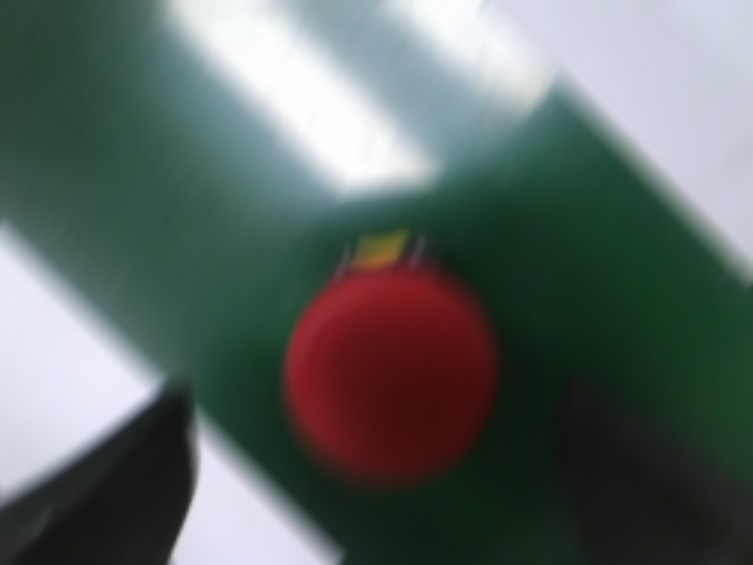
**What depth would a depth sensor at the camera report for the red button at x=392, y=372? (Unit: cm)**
Estimated at 11.1 cm.

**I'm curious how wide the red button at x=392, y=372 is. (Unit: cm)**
I'd say 4.3 cm.

